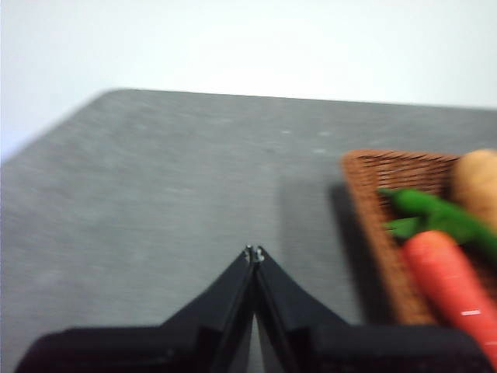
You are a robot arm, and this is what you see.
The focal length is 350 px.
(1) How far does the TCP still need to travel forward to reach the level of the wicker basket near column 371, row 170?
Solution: 0.255 m.
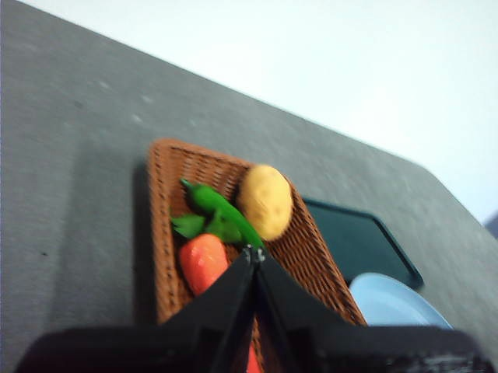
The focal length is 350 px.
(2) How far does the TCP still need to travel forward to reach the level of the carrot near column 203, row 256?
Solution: 0.163 m.
